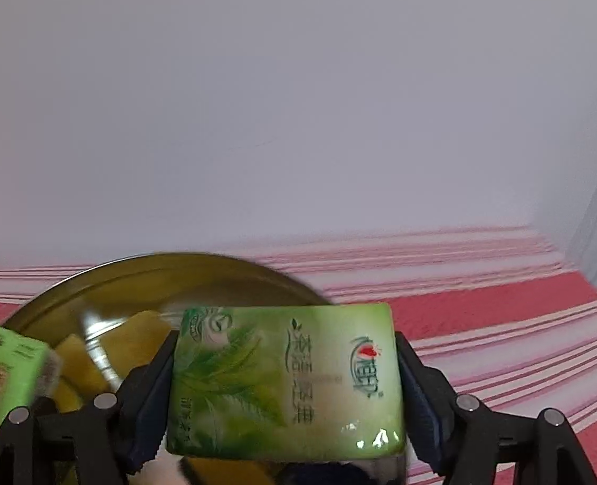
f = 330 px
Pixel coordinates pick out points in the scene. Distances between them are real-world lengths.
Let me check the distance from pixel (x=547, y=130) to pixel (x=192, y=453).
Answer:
Approximately 493 millimetres
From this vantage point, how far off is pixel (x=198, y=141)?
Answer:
Approximately 304 millimetres
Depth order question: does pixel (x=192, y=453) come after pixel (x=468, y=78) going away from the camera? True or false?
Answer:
False
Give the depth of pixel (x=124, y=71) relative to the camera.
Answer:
Approximately 249 millimetres
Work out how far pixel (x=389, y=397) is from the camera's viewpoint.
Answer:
Approximately 86 millimetres
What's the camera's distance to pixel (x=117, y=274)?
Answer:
Approximately 222 millimetres
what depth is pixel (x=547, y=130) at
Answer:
Approximately 328 millimetres
